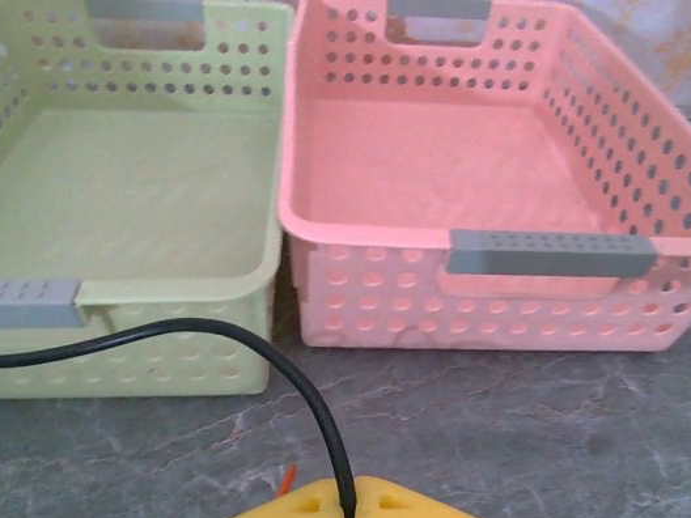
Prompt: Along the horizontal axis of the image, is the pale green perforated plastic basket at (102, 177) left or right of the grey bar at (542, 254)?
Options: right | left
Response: left

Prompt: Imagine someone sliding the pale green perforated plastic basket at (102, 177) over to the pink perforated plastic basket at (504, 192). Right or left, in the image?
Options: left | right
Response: right

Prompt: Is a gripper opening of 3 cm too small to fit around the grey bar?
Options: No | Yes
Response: No

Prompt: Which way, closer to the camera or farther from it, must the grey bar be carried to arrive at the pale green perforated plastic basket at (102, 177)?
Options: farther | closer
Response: farther

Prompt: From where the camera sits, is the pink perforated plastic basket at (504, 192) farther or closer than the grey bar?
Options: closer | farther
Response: farther

